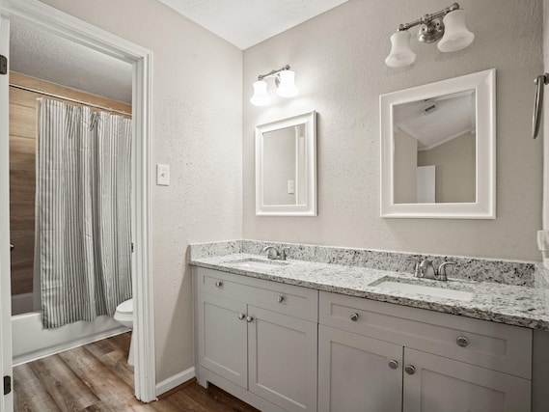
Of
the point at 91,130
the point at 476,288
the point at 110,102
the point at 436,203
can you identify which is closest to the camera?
the point at 476,288

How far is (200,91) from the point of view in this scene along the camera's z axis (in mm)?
2121

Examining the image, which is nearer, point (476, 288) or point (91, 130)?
point (476, 288)

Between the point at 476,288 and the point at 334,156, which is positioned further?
the point at 334,156

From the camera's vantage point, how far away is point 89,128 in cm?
270

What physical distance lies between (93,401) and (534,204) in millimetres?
2539

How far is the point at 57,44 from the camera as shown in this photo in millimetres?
2235

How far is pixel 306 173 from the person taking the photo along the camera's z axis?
79.5 inches

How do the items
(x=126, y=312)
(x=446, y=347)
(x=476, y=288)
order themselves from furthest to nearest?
(x=126, y=312) → (x=476, y=288) → (x=446, y=347)

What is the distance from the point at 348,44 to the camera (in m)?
1.83

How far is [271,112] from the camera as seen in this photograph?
88.0 inches

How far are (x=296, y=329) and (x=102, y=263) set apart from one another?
2.04 metres

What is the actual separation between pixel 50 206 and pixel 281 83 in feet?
6.68

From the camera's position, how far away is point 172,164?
1.96 meters

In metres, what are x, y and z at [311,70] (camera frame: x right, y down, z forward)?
(0.25, -0.91, 2.02)

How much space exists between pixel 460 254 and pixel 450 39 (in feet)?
3.32

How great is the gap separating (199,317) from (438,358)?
144 cm

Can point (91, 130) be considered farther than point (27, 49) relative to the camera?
Yes

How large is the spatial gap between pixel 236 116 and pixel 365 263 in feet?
4.85

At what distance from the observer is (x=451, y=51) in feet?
4.63

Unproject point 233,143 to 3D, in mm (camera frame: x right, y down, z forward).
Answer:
(-318, -486, 2351)

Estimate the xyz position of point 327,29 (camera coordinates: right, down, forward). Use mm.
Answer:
(345, -1138, 1931)

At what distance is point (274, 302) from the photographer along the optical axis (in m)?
1.56
